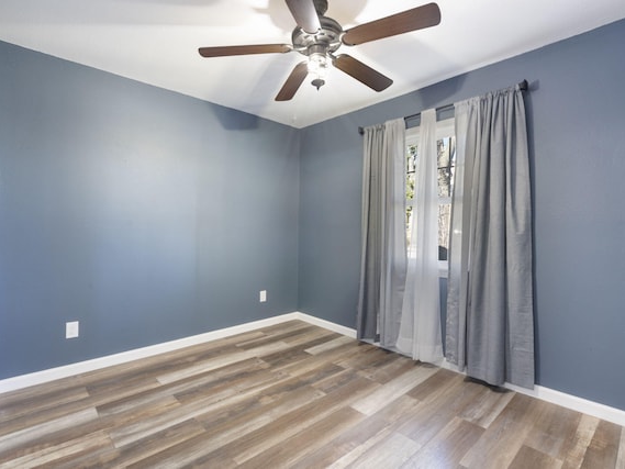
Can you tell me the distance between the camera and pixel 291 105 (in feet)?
10.6

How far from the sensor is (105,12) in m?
1.87

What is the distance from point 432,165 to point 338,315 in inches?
73.5

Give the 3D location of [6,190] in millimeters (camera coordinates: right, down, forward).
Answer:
(-2130, -305, 2154)

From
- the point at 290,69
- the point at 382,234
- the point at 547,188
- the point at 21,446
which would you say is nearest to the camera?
the point at 21,446

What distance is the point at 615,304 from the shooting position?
186cm

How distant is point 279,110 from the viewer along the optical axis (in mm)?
3346

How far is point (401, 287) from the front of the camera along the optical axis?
2837mm

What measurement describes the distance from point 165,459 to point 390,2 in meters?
2.71

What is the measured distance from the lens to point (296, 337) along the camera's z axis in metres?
3.25

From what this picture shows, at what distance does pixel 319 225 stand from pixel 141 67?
7.44 feet

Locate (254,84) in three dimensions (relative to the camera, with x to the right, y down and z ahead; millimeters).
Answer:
(-514, -1329, 2726)

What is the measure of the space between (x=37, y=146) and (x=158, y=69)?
41.8 inches

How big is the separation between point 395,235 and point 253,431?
1.94 m

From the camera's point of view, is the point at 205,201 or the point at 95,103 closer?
the point at 95,103

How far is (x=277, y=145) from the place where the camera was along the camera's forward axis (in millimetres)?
3710

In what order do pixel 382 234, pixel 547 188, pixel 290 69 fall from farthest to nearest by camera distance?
1. pixel 382 234
2. pixel 290 69
3. pixel 547 188

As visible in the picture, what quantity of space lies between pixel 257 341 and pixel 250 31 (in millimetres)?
2676

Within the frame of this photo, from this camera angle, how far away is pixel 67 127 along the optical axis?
2.38m

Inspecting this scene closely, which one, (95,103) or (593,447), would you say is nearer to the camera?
(593,447)

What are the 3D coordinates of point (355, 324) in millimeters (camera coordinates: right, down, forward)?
(457, 960, 3283)

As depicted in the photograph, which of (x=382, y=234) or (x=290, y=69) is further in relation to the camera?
(x=382, y=234)

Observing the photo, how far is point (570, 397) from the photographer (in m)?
2.00
